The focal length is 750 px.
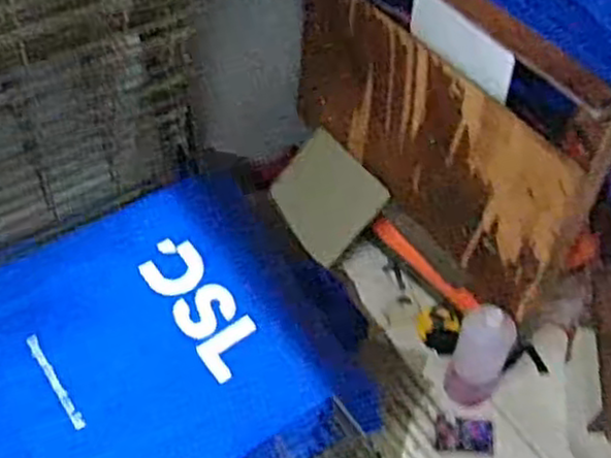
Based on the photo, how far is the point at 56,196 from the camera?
1.095 meters

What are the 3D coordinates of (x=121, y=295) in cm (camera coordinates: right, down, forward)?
(-27.0, 9.7, 110.4)

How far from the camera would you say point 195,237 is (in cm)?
115.5

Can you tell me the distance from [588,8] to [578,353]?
0.854 m

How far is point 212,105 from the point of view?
1.207m

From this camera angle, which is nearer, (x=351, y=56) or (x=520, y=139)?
(x=520, y=139)

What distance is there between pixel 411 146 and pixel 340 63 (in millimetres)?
197

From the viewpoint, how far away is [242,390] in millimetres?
1025

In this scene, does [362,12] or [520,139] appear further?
[362,12]

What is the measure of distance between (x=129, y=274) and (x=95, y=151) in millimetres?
189

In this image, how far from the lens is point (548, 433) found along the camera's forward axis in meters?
1.302

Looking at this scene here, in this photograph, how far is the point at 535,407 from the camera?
1.327 m

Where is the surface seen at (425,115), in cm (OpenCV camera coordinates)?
(18.5, -17.5, 115.3)

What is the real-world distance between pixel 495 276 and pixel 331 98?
0.428m

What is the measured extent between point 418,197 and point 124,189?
0.480 metres

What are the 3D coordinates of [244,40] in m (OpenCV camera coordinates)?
(-0.100, -0.307, 1.226)

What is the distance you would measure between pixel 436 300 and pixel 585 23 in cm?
84.9

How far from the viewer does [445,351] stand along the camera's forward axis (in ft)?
4.400

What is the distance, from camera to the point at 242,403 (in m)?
1.016

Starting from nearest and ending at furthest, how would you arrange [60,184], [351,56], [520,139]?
[520,139]
[60,184]
[351,56]

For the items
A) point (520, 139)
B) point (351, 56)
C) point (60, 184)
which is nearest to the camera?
point (520, 139)

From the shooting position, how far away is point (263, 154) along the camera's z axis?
52.66 inches

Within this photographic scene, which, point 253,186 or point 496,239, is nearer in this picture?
point 496,239
